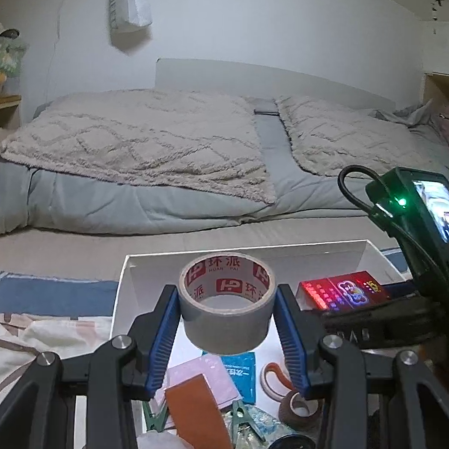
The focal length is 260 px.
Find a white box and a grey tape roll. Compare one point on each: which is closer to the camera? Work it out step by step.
White box: pixel (141, 275), depth ≈ 27.5 cm
Grey tape roll: pixel (227, 319), depth ≈ 9.9 cm
Compare the depths: 9.9 < 27.5
Answer: grey tape roll
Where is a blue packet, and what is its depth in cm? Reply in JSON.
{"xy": [240, 373], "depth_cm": 25.4}
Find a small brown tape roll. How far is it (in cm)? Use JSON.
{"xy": [302, 405], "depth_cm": 20.6}
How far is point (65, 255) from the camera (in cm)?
45.2
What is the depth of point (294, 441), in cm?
17.1
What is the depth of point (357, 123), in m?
0.782
